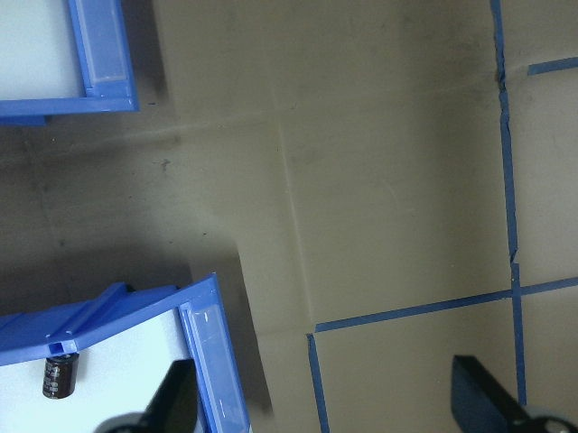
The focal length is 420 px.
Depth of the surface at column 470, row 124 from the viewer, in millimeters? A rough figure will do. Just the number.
438

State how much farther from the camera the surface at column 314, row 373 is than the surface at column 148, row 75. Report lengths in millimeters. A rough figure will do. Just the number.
67

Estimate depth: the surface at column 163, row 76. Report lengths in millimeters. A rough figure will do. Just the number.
415

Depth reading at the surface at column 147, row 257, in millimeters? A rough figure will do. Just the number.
448

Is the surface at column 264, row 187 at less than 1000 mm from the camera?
yes

